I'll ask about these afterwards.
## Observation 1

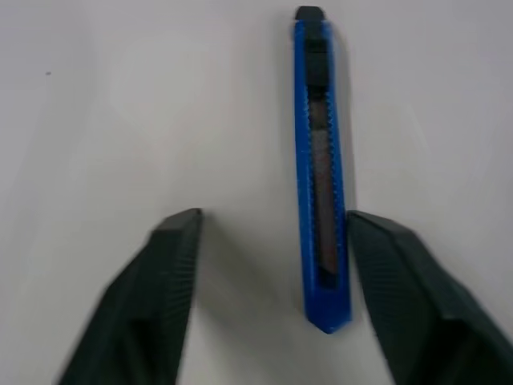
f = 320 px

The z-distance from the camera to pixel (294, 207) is 10 cm.
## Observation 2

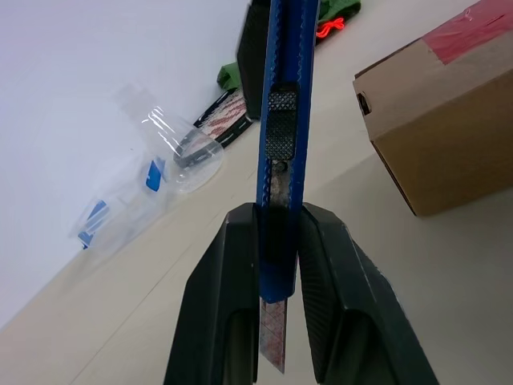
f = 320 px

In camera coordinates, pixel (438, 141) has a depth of 15 cm.
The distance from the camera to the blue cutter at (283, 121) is 8 cm.
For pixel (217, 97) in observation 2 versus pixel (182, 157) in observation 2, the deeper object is pixel (217, 97) in observation 2.
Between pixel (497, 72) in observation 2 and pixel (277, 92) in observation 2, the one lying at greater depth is pixel (497, 72) in observation 2.
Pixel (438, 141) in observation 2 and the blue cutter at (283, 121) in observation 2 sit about 10 cm from each other.
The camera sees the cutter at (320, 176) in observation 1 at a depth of 10 cm.
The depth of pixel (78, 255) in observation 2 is 60 cm.
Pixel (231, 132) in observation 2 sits 54 cm from the camera.
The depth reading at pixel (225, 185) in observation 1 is 10 cm.
